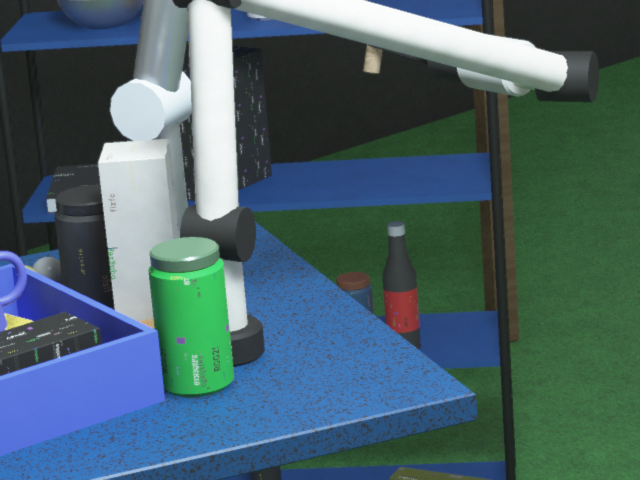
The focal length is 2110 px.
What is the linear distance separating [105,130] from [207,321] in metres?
3.492

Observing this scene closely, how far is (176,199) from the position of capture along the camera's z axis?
8.102 feet

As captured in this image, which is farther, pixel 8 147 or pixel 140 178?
pixel 8 147

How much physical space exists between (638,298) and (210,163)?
278.2cm

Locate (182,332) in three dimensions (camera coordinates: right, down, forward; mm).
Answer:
(-136, 92, 2089)

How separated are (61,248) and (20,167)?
10.075ft

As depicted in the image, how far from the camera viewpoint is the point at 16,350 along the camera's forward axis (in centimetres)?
206.9

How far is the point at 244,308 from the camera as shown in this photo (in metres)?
2.193

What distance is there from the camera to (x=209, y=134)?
6.994ft

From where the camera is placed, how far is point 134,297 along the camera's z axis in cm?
228.2

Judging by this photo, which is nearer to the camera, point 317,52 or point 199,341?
point 199,341

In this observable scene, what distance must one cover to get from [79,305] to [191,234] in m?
0.148

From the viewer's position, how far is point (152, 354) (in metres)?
2.093

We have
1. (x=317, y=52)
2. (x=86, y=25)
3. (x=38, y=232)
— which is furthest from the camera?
(x=317, y=52)

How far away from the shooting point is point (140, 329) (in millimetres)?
2100

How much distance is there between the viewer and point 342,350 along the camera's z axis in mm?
2207

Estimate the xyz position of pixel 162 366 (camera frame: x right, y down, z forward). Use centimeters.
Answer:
(-15.8, 12.7, 211.8)
